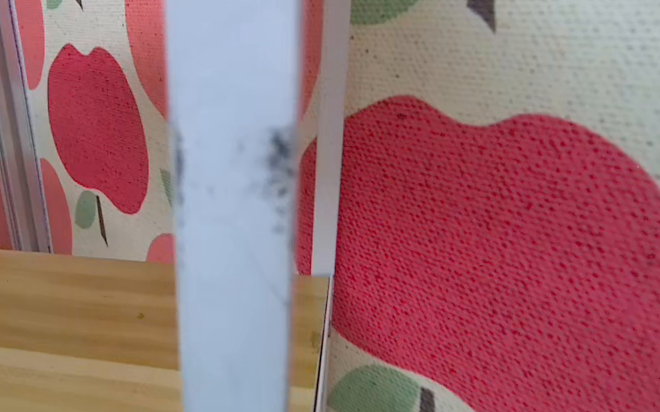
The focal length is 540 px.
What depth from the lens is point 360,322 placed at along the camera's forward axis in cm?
29.3

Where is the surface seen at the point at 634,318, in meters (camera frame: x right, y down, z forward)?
(0.102, 0.035, 0.209)

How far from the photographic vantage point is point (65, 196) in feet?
1.715

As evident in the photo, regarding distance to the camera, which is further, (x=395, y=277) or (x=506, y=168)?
(x=395, y=277)

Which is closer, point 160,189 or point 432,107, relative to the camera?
point 432,107

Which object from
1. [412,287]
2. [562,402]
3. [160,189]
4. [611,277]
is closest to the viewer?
[611,277]

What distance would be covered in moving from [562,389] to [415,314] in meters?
0.063

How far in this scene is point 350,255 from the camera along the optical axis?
0.286 metres

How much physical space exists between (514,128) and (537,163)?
1.4 cm

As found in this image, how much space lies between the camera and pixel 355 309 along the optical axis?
294 millimetres

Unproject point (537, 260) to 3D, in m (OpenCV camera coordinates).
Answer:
(0.077, 0.019, 0.225)

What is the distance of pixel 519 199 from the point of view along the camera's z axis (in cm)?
22.3

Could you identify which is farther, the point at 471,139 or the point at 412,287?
the point at 412,287

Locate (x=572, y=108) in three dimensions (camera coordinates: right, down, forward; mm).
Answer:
(82, -32, 203)

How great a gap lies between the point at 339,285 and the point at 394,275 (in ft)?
0.124

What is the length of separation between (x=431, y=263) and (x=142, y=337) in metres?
0.133

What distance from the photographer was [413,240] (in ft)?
0.850

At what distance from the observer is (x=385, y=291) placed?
0.278 metres

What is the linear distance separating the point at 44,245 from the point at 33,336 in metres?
0.415

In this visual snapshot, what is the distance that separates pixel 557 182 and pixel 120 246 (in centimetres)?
37.3

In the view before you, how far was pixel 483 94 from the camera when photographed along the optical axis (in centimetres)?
22.2

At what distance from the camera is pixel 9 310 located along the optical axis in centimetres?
23.9

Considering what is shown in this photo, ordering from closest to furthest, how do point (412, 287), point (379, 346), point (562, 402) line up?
point (562, 402) < point (412, 287) < point (379, 346)
